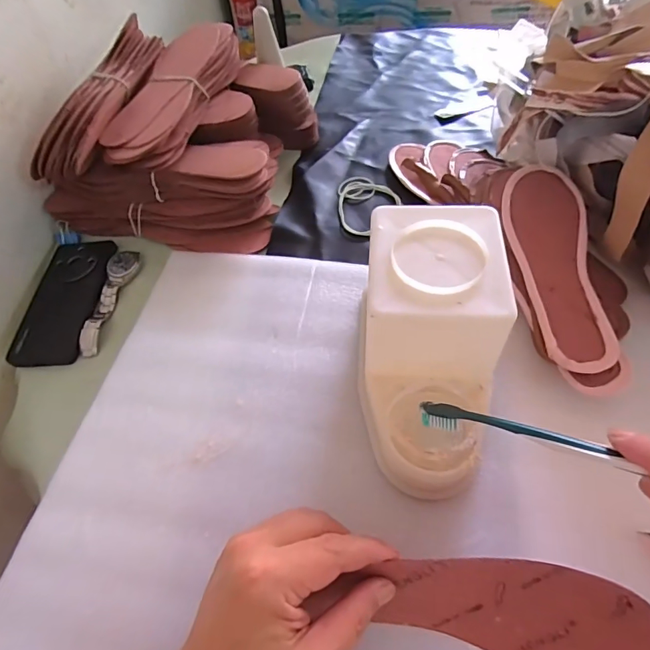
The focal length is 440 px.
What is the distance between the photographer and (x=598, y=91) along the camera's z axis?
15.34 inches

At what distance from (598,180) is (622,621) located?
0.369 metres

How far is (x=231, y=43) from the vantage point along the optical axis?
1.820 ft

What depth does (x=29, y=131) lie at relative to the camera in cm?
51.2

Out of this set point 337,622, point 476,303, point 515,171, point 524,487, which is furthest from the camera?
point 515,171

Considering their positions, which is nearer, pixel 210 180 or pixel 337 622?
pixel 337 622

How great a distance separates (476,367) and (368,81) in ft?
1.796

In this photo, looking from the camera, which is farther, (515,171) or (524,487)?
(515,171)

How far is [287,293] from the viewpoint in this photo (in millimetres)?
448

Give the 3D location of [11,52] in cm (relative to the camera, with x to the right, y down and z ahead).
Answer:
(-34.2, -29.7, 47.9)

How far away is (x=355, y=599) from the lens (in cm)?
25.7

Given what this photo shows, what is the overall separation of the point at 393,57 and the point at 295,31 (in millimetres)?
342

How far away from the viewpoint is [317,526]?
10.69 inches

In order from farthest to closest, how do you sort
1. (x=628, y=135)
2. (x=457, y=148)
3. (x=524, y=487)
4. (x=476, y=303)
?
(x=457, y=148)
(x=628, y=135)
(x=524, y=487)
(x=476, y=303)

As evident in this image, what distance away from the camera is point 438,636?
0.277 m

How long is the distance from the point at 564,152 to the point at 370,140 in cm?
25.1

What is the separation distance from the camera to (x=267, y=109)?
1.785 ft

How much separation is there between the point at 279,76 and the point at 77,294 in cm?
35.3

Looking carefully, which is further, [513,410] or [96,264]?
[96,264]

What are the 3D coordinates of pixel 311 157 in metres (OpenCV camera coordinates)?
(-0.017, -0.222, 0.582)

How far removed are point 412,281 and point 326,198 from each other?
0.885 feet

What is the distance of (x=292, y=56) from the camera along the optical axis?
686mm

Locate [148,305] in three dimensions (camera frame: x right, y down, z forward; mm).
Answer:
(-181, -20, 451)
